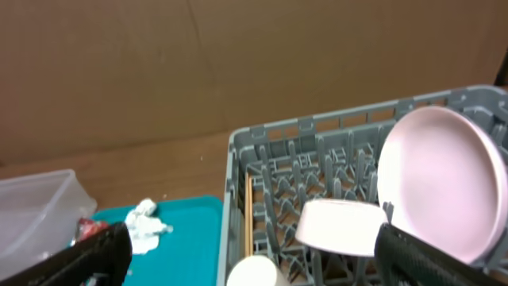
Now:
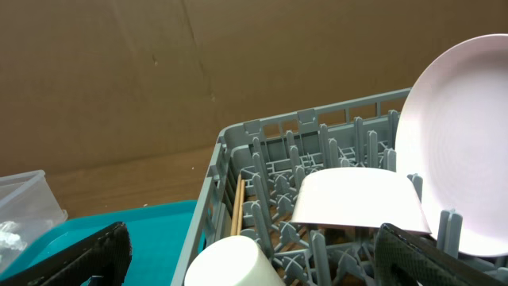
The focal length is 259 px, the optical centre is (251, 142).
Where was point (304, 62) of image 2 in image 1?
[304, 61]
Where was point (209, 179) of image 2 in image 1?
[228, 194]
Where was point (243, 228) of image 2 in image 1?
[254, 225]
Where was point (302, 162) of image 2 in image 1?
[300, 160]
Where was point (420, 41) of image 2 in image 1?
[413, 45]
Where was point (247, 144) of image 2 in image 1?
[252, 144]
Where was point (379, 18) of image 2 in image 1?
[377, 23]
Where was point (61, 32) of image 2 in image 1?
[64, 27]
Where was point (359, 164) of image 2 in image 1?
[348, 168]
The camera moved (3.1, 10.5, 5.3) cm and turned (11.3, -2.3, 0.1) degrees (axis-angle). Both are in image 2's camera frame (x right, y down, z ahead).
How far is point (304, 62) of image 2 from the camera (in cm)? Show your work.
Same point in image 1: (304, 61)
Lens distortion: small
Without the rotation = (304, 61) rotated by (-11.3, 2.3, -0.1) degrees = (312, 114)
Shift in y = 114 - 62 = 52 px
Pixels from centre = 114 - 142 = -28 px
Depth = (focal length × move down - pixels from centre × move ahead) / shift = (259 × 10.5 - (-28) × 5.3) / 52 = (2719.5 - (-148.4)) / 52 = 2867.9 / 52 = 55.2 cm
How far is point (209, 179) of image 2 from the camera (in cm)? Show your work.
Same point in image 1: (228, 194)
Lens distortion: small
Without the rotation = (228, 194) rotated by (-11.3, 2.3, -0.1) degrees = (238, 250)
Shift in y = 250 - 179 = 71 px
Pixels from centre = 250 - 142 = 108 px
Depth = (focal length × move down - pixels from centre × move ahead) / shift = (259 × 10.5 - 108 × 5.3) / 71 = (2719.5 - 572.4) / 71 = 2147.1 / 71 = 30.2 cm
